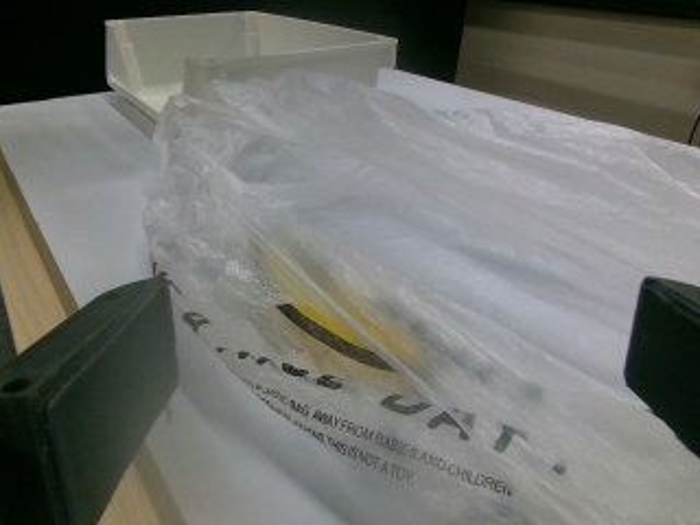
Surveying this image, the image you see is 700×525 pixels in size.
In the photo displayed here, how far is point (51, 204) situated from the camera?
341mm

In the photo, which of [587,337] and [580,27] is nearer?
[587,337]

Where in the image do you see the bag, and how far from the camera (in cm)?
[442,252], 28.3 cm

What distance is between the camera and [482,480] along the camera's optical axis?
0.428ft

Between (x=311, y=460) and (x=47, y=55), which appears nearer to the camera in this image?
(x=311, y=460)

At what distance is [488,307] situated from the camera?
0.790 feet

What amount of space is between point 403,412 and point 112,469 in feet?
0.305

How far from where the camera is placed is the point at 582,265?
271 mm

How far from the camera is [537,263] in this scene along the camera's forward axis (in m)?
0.272

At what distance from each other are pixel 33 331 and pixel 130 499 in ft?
0.419

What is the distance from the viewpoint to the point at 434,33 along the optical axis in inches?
55.61

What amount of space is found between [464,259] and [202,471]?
177mm

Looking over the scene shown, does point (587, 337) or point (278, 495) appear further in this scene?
point (587, 337)

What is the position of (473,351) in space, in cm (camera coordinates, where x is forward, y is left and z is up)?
(20.9, -5.5, -3.9)

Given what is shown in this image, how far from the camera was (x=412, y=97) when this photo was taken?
57.5cm

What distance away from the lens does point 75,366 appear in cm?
6.2

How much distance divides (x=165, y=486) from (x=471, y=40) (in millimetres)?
1855

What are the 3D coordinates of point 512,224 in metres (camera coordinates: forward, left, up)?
(0.311, -0.107, 0.025)

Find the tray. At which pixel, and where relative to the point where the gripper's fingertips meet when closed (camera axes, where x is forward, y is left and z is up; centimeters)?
(243, 42), offset (53.1, 15.4, 30.4)
